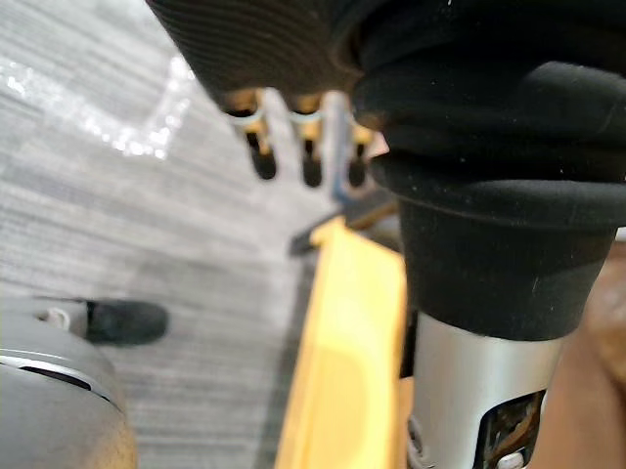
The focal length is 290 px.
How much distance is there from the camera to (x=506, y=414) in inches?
2.45

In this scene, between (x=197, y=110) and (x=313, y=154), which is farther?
(x=197, y=110)

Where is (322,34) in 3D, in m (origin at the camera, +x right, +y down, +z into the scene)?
(0.000, -0.048, 0.068)

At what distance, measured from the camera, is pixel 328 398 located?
0.398m

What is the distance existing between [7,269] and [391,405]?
57.7 centimetres

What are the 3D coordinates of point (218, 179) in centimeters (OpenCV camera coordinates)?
(-21.1, -13.0, 59.7)

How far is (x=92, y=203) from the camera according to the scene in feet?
1.548

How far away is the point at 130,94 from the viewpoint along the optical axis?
536 mm

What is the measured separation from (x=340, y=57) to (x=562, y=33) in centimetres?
4.0

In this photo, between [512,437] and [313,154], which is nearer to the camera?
[512,437]

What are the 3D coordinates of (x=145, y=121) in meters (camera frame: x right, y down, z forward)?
(-0.325, -0.223, 0.540)

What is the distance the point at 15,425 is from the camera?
0.094 m

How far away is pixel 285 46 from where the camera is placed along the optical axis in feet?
0.241

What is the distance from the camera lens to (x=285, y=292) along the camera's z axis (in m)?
0.619

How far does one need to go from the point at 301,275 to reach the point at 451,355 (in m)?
0.589

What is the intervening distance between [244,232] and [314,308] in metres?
0.243

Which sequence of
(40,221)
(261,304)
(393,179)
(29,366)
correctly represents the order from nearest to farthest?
(393,179), (29,366), (40,221), (261,304)

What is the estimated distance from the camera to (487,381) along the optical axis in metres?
0.061

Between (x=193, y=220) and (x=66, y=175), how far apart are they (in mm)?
195

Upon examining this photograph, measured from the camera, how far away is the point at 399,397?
443mm

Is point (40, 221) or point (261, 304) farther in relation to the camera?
point (261, 304)

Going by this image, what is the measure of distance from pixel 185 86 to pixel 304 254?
42.4 centimetres

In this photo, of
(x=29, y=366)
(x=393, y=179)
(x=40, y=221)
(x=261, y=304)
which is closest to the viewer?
(x=393, y=179)
